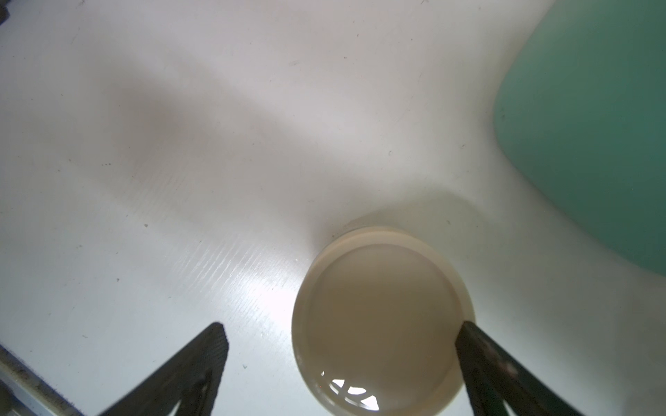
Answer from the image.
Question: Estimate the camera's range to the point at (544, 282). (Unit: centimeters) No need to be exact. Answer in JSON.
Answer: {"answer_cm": 17}

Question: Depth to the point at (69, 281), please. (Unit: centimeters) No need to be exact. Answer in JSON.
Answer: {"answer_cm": 18}

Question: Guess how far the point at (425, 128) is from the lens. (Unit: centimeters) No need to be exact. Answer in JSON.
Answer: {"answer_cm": 18}

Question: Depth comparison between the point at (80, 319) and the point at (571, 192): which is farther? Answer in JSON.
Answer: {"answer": "point at (80, 319)"}

